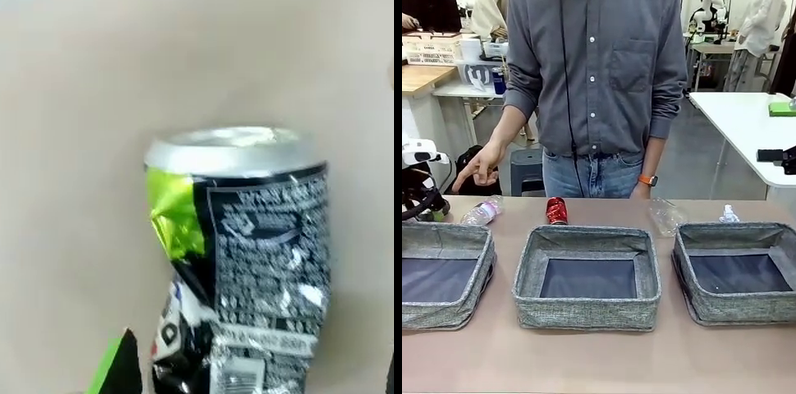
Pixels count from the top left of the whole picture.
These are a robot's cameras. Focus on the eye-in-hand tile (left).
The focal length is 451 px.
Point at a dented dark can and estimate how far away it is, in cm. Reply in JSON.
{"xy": [239, 340], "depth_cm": 12.3}
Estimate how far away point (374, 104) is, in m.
0.14
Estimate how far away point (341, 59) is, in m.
0.14
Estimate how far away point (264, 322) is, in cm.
12.3
